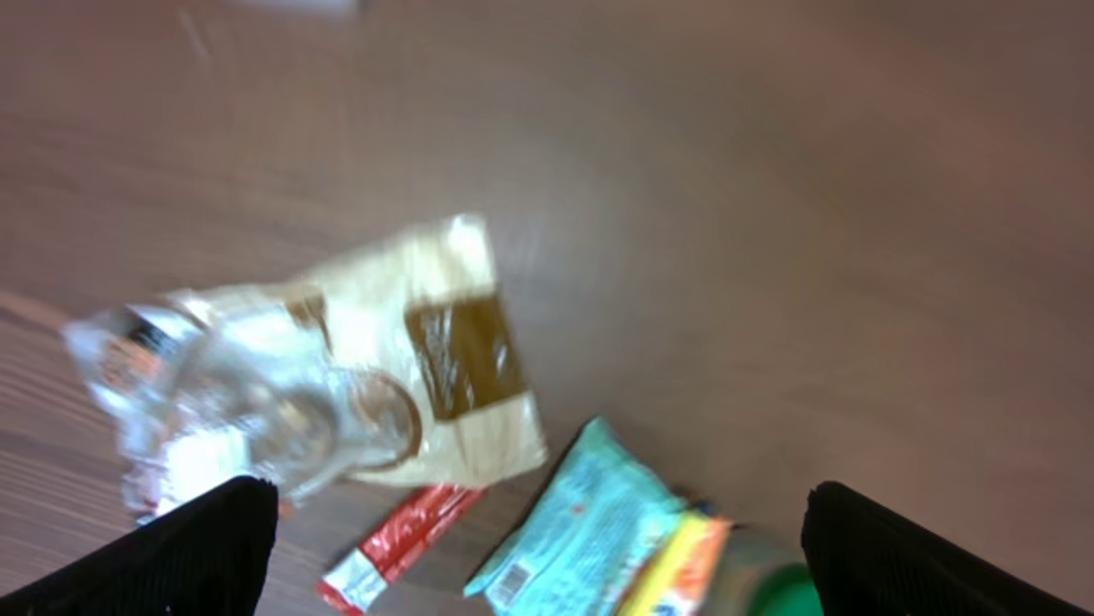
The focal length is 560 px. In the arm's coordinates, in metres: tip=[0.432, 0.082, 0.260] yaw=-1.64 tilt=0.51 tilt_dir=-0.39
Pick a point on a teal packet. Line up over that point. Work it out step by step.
Teal packet: pixel (559, 570)
Where the gripper would land: (474, 385)
Error right in the picture ≈ 0.052 m
Error up in the picture ≈ -0.110 m
Picture right, in the arm's axes = (cos(yaw), sin(yaw)) = (cos(-1.64), sin(-1.64)) = (-0.069, -0.998)
Picture up, in the arm's axes = (-sin(yaw), cos(yaw)) = (0.998, -0.069)
Move = error right * picture right + error up * picture up = 0.052 * (-0.069, -0.998) + (-0.110) * (0.998, -0.069) = (-0.113, -0.044) m
Goal = tip + move = (0.432, 0.082) + (-0.113, -0.044) = (0.319, 0.038) m
Distance to move = sqrt((-0.113)^2 + (-0.044)^2) = 0.121 m
Lined up before moving (within 0.02 m)? 0.121 >= 0.02, so no
